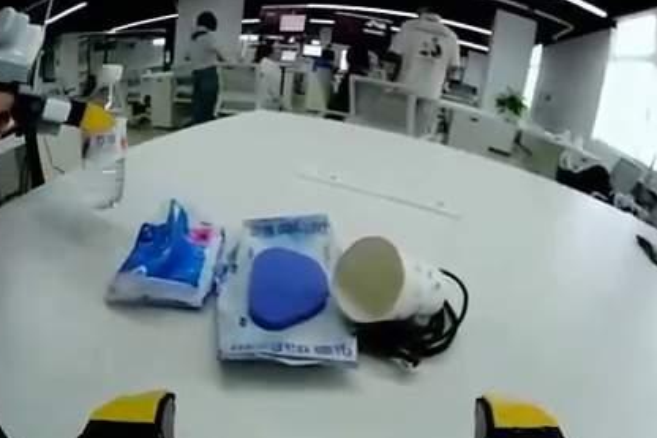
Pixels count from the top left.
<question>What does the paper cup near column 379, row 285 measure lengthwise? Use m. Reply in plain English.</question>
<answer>The longest measurement of the paper cup near column 379, row 285 is around 0.095 m.</answer>
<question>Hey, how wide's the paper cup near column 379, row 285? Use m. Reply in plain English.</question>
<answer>The true width of the paper cup near column 379, row 285 is 0.060 m.</answer>
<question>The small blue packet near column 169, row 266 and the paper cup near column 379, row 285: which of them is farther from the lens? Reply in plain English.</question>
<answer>In this photo, of the small blue packet near column 169, row 266 and the paper cup near column 379, row 285, the more distant one is the small blue packet.</answer>
